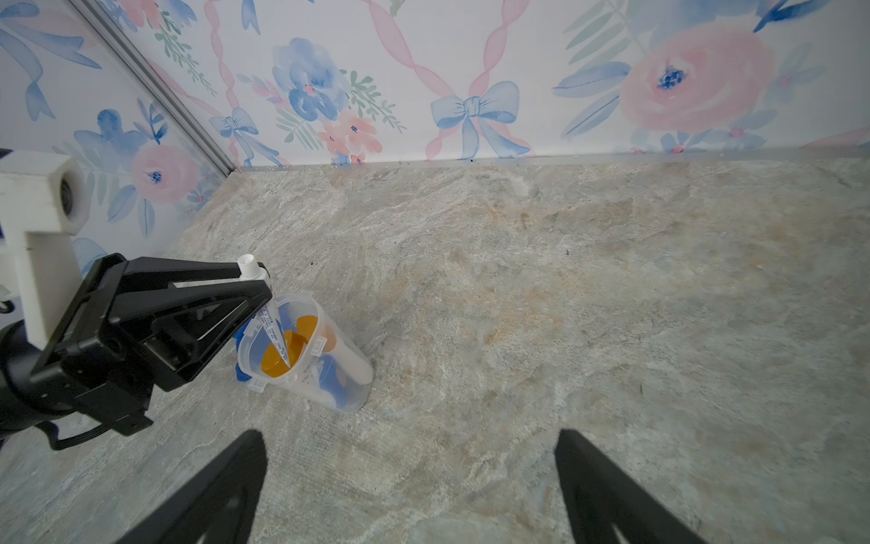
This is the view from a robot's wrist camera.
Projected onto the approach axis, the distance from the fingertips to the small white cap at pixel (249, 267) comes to 13.8 cm.
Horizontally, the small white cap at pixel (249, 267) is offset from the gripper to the left.
